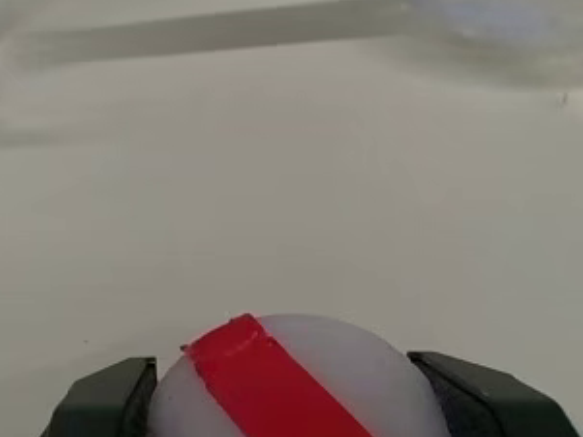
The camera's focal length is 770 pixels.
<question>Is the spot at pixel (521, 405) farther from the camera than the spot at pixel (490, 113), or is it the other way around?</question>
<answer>Probably the spot at pixel (490, 113).</answer>
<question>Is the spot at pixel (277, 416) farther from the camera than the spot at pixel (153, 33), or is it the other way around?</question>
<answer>Probably the spot at pixel (153, 33).</answer>
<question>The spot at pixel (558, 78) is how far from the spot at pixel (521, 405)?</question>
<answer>Approximately 11.0 centimetres.</answer>
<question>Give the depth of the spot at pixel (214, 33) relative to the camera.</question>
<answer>That's 17.9 centimetres.</answer>
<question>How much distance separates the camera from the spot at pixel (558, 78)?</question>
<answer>Maybe 17.0 centimetres.</answer>
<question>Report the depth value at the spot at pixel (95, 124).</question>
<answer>Somewhere near 15.7 centimetres.</answer>
